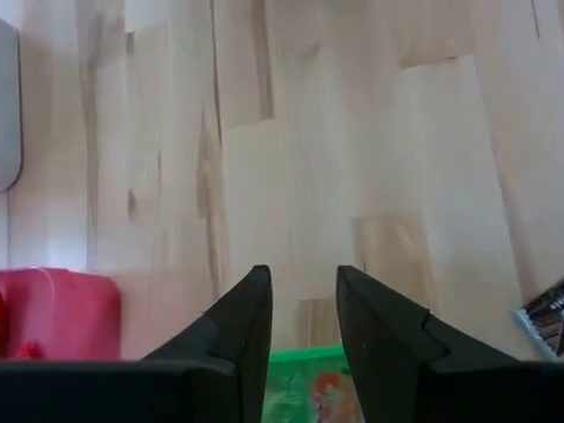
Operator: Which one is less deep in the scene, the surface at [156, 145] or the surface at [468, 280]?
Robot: the surface at [468, 280]
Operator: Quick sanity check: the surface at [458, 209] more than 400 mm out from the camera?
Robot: no
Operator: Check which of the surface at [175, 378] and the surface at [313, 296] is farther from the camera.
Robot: the surface at [313, 296]
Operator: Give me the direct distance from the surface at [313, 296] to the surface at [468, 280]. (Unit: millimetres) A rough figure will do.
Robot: 91 mm
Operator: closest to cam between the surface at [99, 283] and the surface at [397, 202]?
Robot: the surface at [397, 202]
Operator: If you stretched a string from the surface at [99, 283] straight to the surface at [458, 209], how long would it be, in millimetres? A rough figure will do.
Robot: 252 mm
